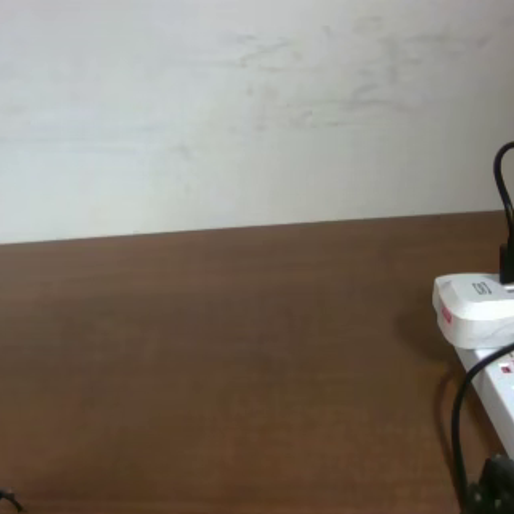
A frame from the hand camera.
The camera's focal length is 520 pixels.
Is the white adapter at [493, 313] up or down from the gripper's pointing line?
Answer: Move down.
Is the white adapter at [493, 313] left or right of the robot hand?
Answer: Looks like right.
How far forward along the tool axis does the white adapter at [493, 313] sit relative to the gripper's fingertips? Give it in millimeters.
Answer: Roughly 226 mm ahead of the tips.
